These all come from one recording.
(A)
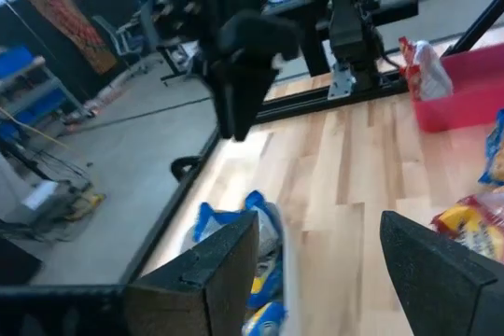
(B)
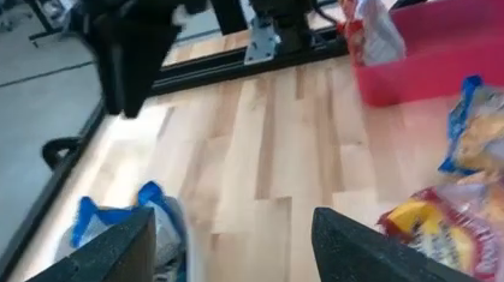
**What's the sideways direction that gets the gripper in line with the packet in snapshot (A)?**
right

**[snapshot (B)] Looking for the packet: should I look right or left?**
right

